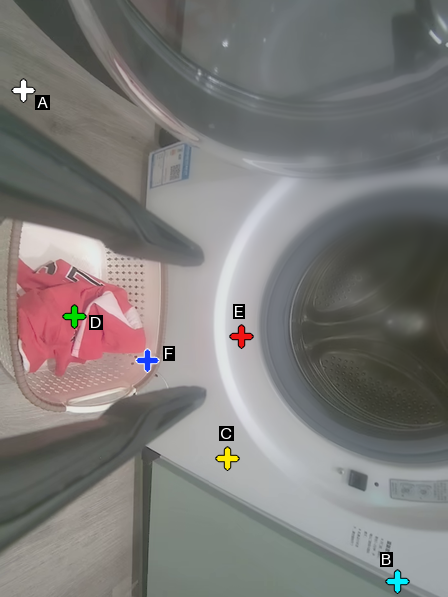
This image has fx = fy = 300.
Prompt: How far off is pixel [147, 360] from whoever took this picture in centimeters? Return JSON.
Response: {"estimate_cm": 54.4}

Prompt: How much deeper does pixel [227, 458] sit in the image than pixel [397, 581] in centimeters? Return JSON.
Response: {"estimate_cm": 14.7}

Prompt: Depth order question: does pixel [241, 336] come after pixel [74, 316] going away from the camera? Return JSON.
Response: {"estimate": true}

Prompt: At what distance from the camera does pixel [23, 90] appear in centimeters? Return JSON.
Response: {"estimate_cm": 49.8}

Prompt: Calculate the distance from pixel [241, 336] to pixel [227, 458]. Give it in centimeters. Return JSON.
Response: {"estimate_cm": 21.4}

